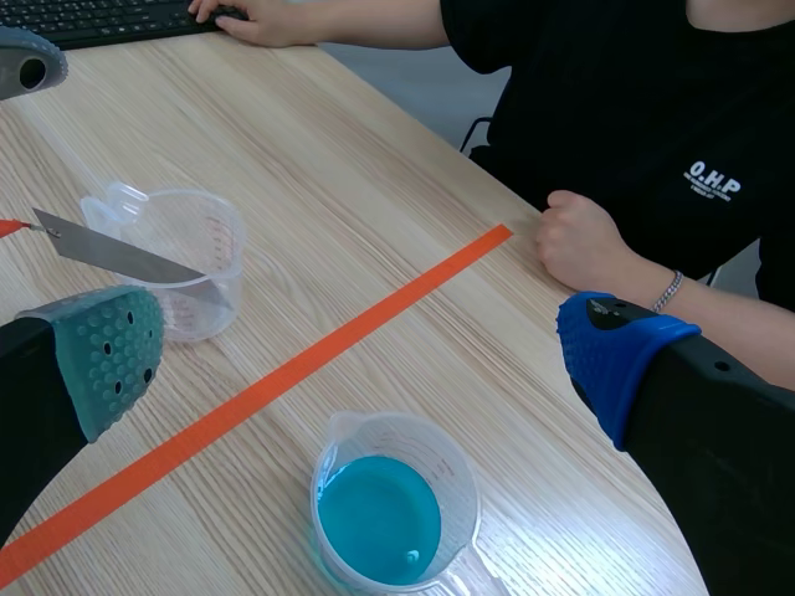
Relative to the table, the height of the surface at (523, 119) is 64 mm.
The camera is 348 mm above the table.
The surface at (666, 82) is 174 mm above the table.
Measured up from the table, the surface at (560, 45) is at 155 mm.
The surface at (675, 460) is 280 mm above the table.
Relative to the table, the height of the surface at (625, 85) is 153 mm.
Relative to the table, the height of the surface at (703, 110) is 167 mm.
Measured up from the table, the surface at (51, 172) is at 0 mm.
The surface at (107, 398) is 250 mm above the table.
